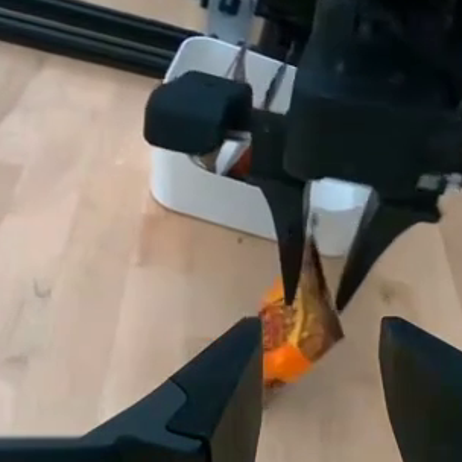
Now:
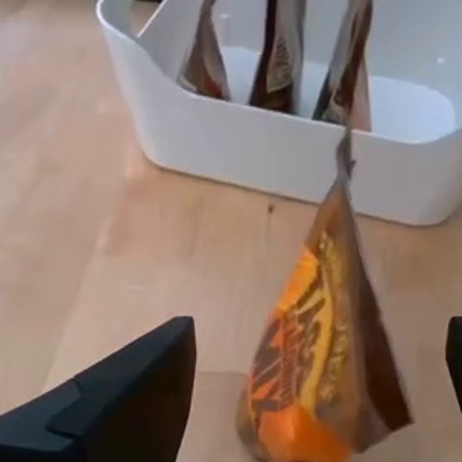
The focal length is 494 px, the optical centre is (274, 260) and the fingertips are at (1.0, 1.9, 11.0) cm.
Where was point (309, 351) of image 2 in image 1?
[290, 321]
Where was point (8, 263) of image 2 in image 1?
[74, 271]
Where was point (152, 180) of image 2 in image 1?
[161, 216]
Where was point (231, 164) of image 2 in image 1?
[218, 212]
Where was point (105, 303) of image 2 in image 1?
[142, 297]
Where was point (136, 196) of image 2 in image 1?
[152, 228]
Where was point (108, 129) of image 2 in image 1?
[126, 178]
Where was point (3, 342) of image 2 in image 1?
[81, 321]
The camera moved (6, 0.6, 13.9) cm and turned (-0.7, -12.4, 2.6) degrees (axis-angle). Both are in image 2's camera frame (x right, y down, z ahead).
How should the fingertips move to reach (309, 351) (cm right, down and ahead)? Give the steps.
Same point in image 1: (290, 321)
Lens distortion: small
Without the rotation = (290, 321) rotated by (0.7, 12.4, -2.6) degrees = (402, 313)
Disparity in x = 402 - 309 = 93 px
Pixels from centre = 402 - 274 = 128 px
Depth = (focal length × move right - pixels from centre × move ahead) / disparity = (494 × 6 - 128 × 13.9) / 93 = (2964 - 1779.2) / 93 = 1184.8 / 93 = 12.7 cm
Right of the camera = (x - centre x) × depth / focal length = (309 - 274) × 12.7 / 494 = 0.9 cm
Down from the camera = (y - centre y) × depth / focal length = (351 - 260) × 12.7 / 494 = 2.3 cm
From the fingertips = (right, down, depth) - fingertips = (0.9, 2.3, 12.7) - (1.0, 1.9, 11.0) = (-0.1, 0.4, 1.7) cm
Is that point where the fingertips would close? maybe
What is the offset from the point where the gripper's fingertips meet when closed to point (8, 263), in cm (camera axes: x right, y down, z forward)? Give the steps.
Same point in image 1: (74, 271)
Lens distortion: small
Without the rotation = (74, 271) rotated by (0.7, 12.4, -2.6) degrees = (191, 271)
Disparity in x = 191 - 8 = 183 px
Pixels from centre = 191 - 274 = -83 px
Depth = (focal length × move right - pixels from centre × move ahead) / disparity = (494 × 6 - (-83) × 13.9) / 183 = (2964 - (-1153.7)) / 183 = 4117.7 / 183 = 22.5 cm
Right of the camera = (x - centre x) × depth / focal length = (8 - 274) × 22.5 / 494 = -12.1 cm
Down from the camera = (y - centre y) × depth / focal length = (263 - 260) × 22.5 / 494 = 0.1 cm
From the fingertips = (right, down, depth) - fingertips = (-12.1, 0.1, 22.5) - (1.0, 1.9, 11.0) = (-13.1, -1.8, 11.5) cm
Is that point where the fingertips would close? no
